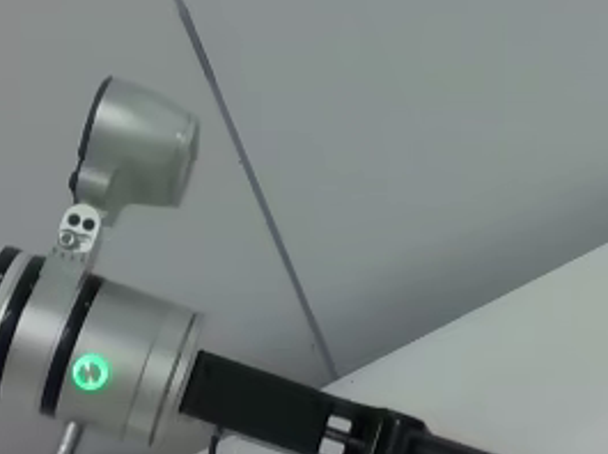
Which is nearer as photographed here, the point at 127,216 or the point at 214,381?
the point at 214,381

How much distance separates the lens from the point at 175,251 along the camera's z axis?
2.837 feet

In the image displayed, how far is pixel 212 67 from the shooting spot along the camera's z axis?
0.838 metres

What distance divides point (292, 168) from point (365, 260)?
0.080m

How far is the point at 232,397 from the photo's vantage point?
53.0 cm

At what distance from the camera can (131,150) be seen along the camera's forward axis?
0.548m

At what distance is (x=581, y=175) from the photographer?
2.979ft

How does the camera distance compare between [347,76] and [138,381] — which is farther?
[347,76]

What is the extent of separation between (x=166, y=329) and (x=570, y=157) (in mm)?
449

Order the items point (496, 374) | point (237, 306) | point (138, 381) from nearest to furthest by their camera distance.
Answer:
point (138, 381), point (496, 374), point (237, 306)

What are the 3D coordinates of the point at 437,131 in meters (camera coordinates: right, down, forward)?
(0.085, -0.061, 0.879)

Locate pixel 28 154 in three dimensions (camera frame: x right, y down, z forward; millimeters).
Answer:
(-163, -43, 825)

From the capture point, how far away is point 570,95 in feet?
2.922

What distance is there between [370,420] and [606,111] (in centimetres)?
42.3

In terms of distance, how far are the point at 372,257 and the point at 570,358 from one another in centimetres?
19.1

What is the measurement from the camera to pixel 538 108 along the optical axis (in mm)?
889

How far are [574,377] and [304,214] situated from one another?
0.227 metres

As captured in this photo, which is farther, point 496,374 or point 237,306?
point 237,306

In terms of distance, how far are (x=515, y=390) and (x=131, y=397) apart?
276mm

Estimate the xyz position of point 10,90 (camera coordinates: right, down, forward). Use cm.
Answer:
(-17.1, -8.0, 81.2)

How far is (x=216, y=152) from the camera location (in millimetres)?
854

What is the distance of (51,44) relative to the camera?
0.810 metres

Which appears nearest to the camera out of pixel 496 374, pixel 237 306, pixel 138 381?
pixel 138 381
